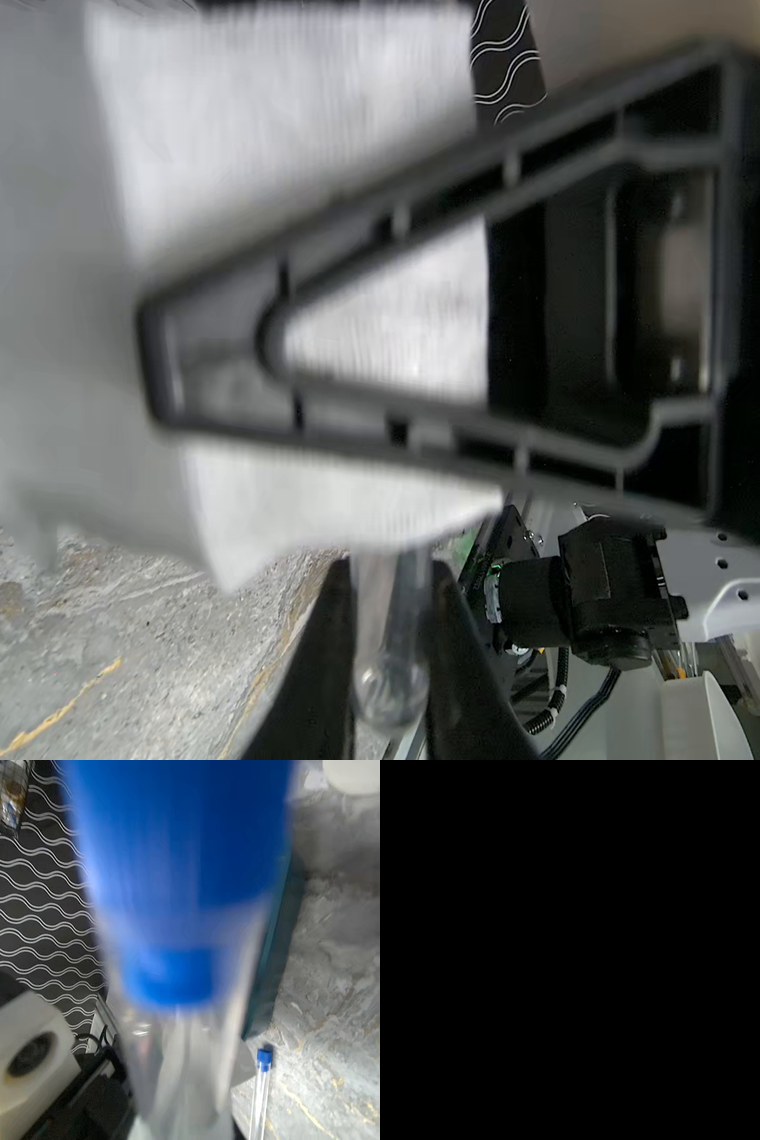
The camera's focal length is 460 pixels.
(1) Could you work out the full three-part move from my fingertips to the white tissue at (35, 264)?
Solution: 0.045 meters to the left, 0.069 meters up and 0.007 meters back to get there.
